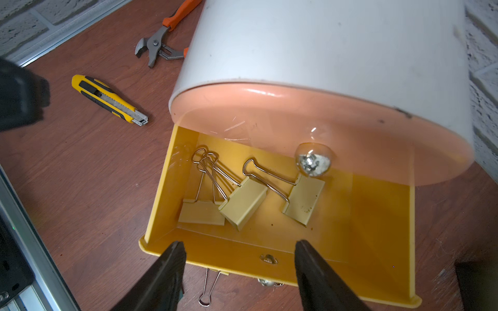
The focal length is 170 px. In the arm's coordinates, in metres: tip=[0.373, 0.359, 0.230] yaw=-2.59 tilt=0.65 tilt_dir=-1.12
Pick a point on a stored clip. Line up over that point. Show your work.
Stored clip: pixel (206, 213)
Where the gripper would land: (234, 212)
Error right in the picture ≈ -0.042 m
Error up in the picture ≈ -0.003 m
Picture right, in the arm's axes = (cos(yaw), sin(yaw)) = (cos(-2.59), sin(-2.59)) = (-0.852, -0.524)
Picture up, in the arm's axes = (-sin(yaw), cos(yaw)) = (0.524, -0.852)
Move = error right · picture right + error up · picture up = -0.042 · (-0.852, -0.524) + (-0.003) · (0.524, -0.852) = (0.034, 0.025) m
New position = tip + move = (0.373, 0.359) + (0.034, 0.025) = (0.407, 0.384) m
Length of the move = √(0.034² + 0.025²) = 0.042 m
Lined up before the move (within 0.02 m)? 0.042 ≥ 0.02, so no
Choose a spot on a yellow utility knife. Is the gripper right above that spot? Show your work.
Yellow utility knife: pixel (96, 91)
Where the gripper would land: (234, 212)
Error right in the picture ≈ -0.244 m
Error up in the picture ≈ 0.185 m
Picture right, in the arm's axes = (cos(yaw), sin(yaw)) = (cos(-2.59), sin(-2.59)) = (-0.852, -0.524)
Picture up, in the arm's axes = (-sin(yaw), cos(yaw)) = (0.524, -0.852)
Move = error right · picture right + error up · picture up = -0.244 · (-0.852, -0.524) + 0.185 · (0.524, -0.852) = (0.305, -0.030) m
New position = tip + move = (0.373, 0.359) + (0.305, -0.030) = (0.678, 0.329) m
Length of the move = √(0.305² + (-0.030)²) = 0.306 m
Lined up (within 0.02 m)? 0.306 ≥ 0.02, so no
